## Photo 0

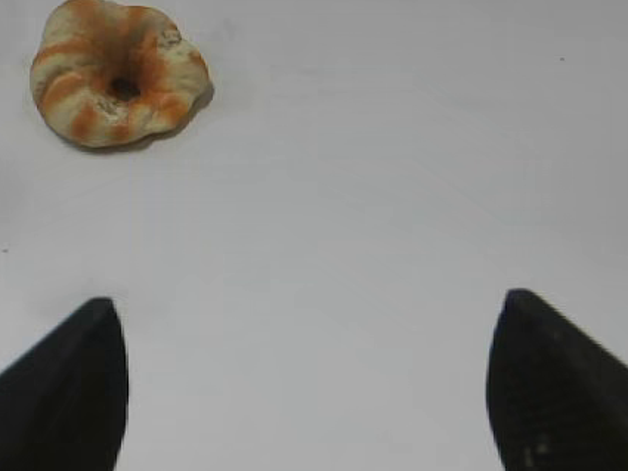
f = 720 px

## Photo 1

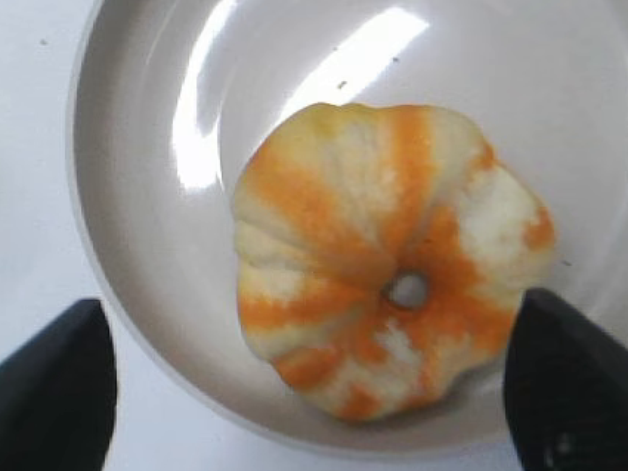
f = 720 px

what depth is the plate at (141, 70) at approx. 27.9 cm
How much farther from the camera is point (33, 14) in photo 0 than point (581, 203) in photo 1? 22.4 cm
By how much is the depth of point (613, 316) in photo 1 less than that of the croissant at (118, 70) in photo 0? 16.3 cm
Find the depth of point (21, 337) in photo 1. approx. 30.3 cm
